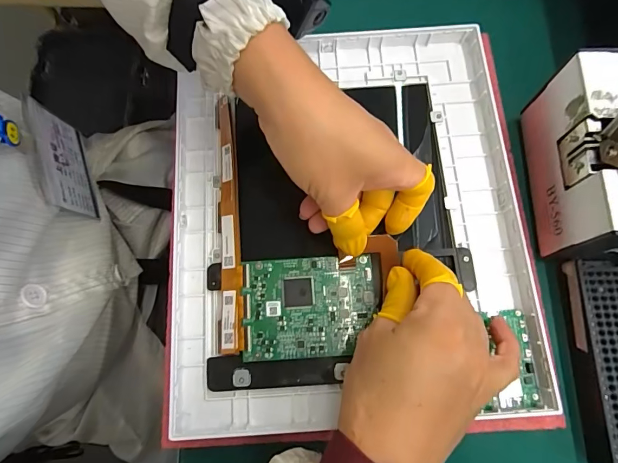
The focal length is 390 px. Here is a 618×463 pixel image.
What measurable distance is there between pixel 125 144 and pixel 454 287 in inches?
18.00

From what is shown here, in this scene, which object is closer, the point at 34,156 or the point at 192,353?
the point at 192,353

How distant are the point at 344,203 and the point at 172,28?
0.14 metres

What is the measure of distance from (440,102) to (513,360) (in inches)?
8.24

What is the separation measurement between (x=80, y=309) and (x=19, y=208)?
100 mm

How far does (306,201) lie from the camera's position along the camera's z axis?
27.9 centimetres

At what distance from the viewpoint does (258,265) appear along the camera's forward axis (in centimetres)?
28.3

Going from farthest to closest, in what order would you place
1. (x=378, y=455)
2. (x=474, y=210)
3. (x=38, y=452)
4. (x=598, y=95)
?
(x=38, y=452) > (x=474, y=210) > (x=598, y=95) > (x=378, y=455)

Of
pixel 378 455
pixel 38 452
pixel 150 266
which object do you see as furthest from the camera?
pixel 38 452

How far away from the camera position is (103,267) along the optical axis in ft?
1.17

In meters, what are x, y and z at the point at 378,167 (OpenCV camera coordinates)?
(0.041, -0.038, 0.228)

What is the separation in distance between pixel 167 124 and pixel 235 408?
43.2cm

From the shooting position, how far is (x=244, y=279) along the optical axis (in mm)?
281

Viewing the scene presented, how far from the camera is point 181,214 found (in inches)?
11.55

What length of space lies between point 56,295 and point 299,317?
0.673ft

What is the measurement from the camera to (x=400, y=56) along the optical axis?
352 mm

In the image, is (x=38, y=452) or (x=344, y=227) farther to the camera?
(x=38, y=452)

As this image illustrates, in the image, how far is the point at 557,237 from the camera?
0.27 metres

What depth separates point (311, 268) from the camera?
0.28 m

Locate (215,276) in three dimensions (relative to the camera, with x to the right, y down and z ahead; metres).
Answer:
(-0.069, 0.033, 0.286)

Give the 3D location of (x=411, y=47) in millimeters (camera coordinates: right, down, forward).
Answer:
(91, -162, 345)

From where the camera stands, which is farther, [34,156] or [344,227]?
[34,156]

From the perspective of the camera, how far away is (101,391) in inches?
17.07
